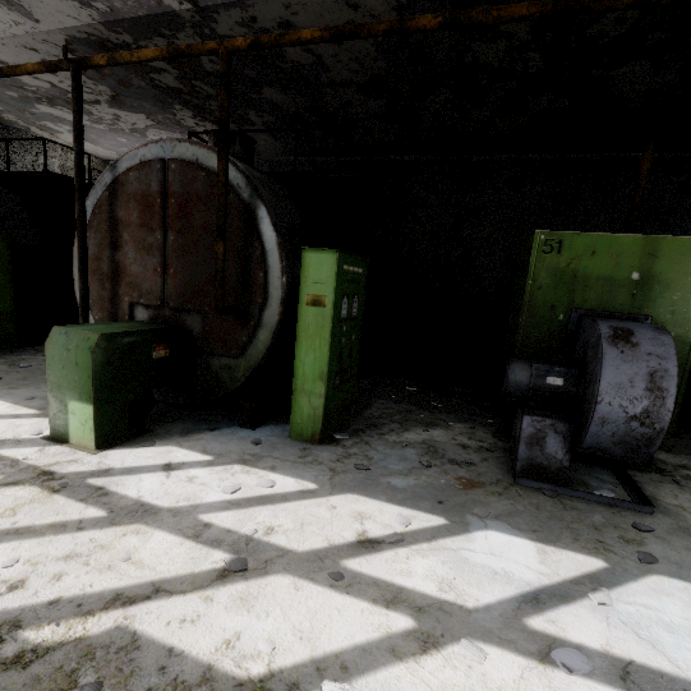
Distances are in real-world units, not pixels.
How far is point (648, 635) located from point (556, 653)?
771mm

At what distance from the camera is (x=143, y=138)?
1638cm

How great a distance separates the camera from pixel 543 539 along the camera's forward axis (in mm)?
3620

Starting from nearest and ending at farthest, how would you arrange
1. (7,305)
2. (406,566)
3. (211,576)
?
1. (211,576)
2. (406,566)
3. (7,305)

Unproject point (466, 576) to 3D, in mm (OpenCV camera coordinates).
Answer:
(914, 1759, 3032)

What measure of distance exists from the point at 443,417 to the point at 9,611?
19.5 ft

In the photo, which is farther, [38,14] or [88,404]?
[38,14]

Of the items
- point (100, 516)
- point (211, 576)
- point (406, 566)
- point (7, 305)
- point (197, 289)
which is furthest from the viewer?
point (7, 305)

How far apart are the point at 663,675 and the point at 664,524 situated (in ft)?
7.24

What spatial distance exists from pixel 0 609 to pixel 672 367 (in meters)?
5.70

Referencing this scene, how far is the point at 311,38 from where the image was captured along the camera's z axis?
4.28 m

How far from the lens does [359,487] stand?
4.24 m

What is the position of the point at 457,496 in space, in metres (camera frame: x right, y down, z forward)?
(1.18, 1.60, 4.26)

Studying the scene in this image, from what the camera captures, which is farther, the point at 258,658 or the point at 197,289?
the point at 197,289

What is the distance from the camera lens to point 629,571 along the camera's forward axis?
10.8 feet

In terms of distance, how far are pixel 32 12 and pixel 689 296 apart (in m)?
12.7

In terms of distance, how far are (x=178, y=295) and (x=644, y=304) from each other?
239 inches

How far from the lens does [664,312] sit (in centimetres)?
519

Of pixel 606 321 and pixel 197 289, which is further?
pixel 197 289

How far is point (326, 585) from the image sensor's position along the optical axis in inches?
110

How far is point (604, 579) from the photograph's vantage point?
3.16 metres

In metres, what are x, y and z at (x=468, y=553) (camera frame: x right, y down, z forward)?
(1.01, 1.73, 3.31)

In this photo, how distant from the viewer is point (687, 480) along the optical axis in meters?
5.25
